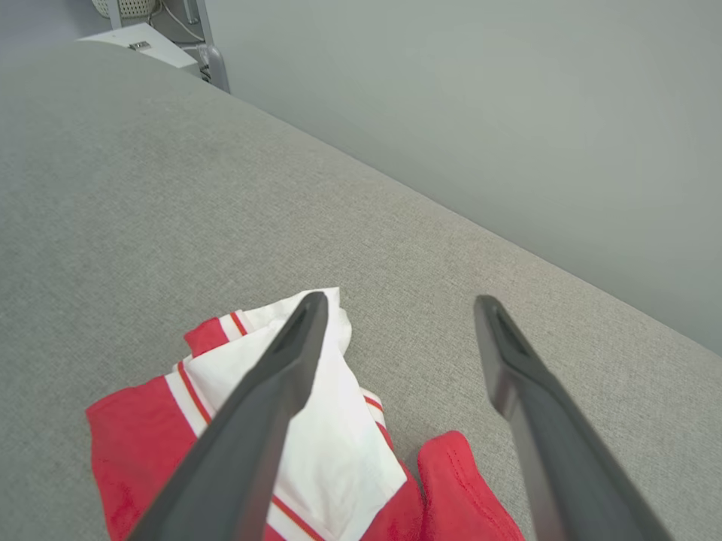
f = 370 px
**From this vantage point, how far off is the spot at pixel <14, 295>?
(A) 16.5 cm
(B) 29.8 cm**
B

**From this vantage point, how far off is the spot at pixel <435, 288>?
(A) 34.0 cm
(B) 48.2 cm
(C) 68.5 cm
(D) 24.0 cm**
A

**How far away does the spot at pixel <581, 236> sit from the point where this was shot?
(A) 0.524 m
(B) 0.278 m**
A

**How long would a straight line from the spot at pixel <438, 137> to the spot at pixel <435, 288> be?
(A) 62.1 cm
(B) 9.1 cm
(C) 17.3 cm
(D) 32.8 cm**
D

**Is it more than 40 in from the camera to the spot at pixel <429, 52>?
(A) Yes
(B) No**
B

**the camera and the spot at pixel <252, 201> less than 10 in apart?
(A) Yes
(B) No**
B

